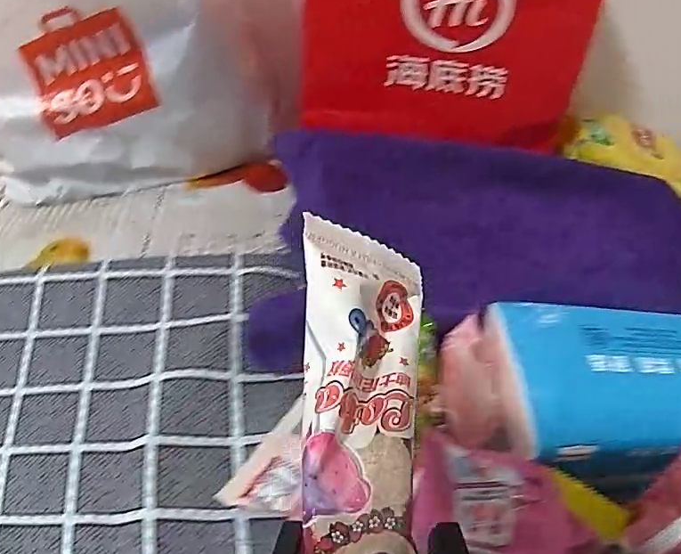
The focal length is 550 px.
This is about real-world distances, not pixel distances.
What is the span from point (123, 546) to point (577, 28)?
46.7cm

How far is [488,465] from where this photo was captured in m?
0.183

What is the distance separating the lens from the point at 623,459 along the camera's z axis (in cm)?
20.9

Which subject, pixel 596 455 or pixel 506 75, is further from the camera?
pixel 506 75

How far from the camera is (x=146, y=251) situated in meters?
0.364

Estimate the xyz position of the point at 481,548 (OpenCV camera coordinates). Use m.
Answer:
(0.047, 0.089, 0.163)

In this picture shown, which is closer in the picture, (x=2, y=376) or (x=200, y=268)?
(x=2, y=376)

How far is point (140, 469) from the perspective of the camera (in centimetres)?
23.7

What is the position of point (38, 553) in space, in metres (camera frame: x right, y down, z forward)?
(-0.142, 0.117, 0.199)

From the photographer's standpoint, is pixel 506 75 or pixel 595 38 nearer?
pixel 506 75

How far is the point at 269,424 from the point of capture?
0.264 metres

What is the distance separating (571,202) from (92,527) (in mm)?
433

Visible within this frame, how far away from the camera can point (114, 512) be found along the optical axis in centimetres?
21.9

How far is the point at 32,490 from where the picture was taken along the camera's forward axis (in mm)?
222

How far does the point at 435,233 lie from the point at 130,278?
210 millimetres

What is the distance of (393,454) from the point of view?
4.33 inches

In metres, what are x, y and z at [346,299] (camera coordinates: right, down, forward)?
(0.001, 0.005, 0.127)

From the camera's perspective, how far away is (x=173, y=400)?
0.875 ft

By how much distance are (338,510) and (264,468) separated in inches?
5.29

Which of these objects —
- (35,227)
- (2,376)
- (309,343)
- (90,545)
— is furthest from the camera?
(35,227)

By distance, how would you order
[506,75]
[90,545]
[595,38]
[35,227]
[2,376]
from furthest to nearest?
[595,38], [506,75], [35,227], [2,376], [90,545]

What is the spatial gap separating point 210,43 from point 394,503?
0.352 metres

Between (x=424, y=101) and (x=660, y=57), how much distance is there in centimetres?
32.9
